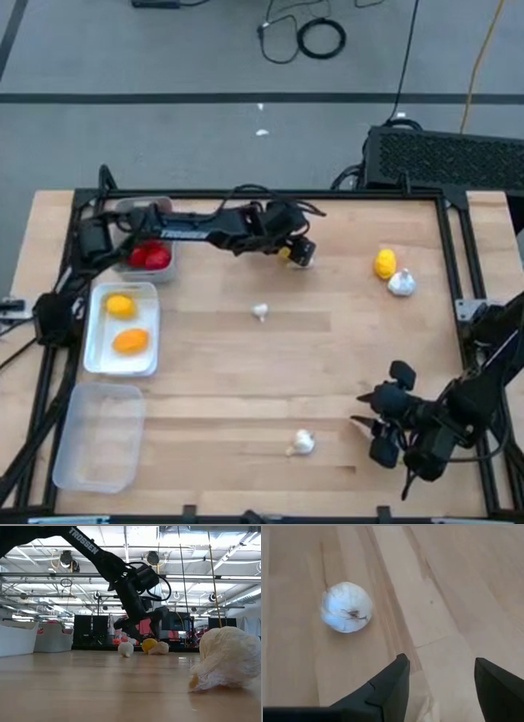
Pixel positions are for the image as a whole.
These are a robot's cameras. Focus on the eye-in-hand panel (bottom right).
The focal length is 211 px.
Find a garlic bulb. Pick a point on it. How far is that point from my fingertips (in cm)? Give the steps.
Where the fingertips would meet: at (445, 663), depth ≈ 10.9 cm
Garlic bulb: at (346, 606), depth ≈ 18.0 cm
Forward = object depth − fingertip depth = 18.0 − 10.9 = 7.1 cm
Right of the fingertips ≈ -7.7 cm
Down from the fingertips ≈ -3.7 cm
Straight-line distance = √(forward² + right² + down²) = √(7.1² + (-7.7)² + (-3.7)²) = 11.1 cm
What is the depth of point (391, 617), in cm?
21.4
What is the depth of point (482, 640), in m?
0.19
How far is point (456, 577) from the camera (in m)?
0.23
